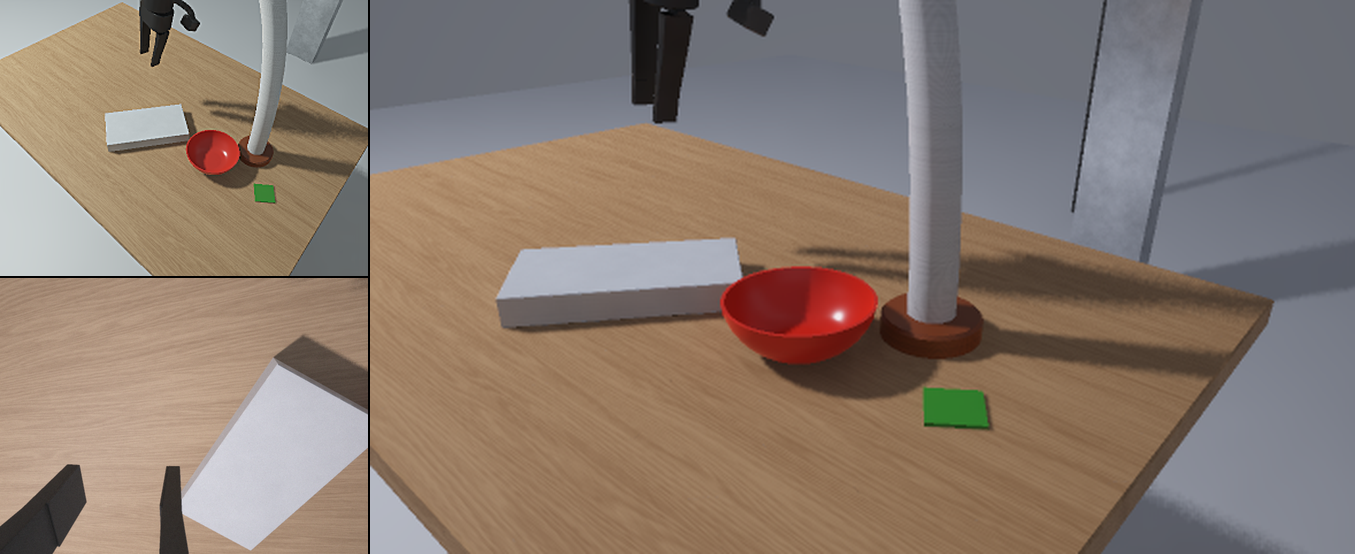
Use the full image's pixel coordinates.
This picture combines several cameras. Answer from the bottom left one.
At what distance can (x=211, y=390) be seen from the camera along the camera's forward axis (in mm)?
238

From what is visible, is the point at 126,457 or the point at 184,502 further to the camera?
the point at 126,457

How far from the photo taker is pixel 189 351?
0.226 meters

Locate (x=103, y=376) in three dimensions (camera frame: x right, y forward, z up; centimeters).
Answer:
(-9.2, 25.8, 4.6)

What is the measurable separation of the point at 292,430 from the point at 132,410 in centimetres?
17.4

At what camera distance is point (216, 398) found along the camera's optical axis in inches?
9.49

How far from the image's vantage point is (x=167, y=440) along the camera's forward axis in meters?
0.276

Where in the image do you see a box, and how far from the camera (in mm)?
(274, 455), 223 mm

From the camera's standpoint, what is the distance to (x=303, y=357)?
207mm

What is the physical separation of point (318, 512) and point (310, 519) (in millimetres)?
14

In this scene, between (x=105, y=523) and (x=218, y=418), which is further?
(x=105, y=523)

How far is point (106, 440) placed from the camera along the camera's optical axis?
0.297 metres

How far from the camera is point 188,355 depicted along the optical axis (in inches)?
8.98

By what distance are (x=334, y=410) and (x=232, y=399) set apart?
3.58 inches

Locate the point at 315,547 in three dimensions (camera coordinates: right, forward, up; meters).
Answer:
(0.173, 0.298, -0.172)

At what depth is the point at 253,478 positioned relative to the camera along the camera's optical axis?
0.239m

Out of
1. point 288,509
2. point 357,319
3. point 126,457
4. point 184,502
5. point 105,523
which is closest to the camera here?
point 357,319

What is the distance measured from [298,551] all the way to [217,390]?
251 mm
